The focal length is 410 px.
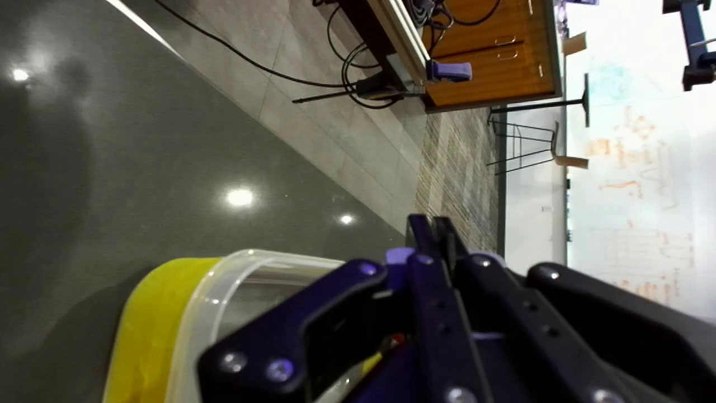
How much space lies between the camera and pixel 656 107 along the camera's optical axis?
171.21 inches

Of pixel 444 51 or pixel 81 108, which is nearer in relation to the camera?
pixel 81 108

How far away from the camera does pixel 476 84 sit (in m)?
2.65

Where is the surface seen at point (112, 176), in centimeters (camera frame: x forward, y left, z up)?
(18.3, 10.9, 1.1)

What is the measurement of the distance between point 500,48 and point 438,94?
0.63 metres

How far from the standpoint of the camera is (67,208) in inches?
6.60

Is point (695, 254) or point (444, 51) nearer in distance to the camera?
point (444, 51)

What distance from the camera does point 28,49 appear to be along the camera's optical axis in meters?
0.15

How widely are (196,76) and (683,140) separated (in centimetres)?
531.2

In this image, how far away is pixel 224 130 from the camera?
0.24 metres

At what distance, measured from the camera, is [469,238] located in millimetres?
4163

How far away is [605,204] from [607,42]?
5.869 feet

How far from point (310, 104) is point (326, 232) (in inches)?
59.10

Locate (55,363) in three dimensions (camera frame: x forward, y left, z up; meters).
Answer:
(0.164, 0.121, -0.065)

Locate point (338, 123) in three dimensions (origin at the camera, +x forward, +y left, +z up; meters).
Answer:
(1.956, 0.094, 0.373)

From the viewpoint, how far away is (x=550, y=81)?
242.1 centimetres

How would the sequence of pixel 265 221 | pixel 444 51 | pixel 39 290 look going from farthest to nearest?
pixel 444 51
pixel 265 221
pixel 39 290

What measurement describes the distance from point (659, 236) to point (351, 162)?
4.01 metres

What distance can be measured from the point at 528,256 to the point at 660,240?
1340 mm

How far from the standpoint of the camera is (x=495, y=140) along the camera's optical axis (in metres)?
5.20

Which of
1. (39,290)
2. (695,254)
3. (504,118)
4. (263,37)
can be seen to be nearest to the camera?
(39,290)

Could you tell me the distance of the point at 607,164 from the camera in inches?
180.79

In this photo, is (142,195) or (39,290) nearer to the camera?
(39,290)
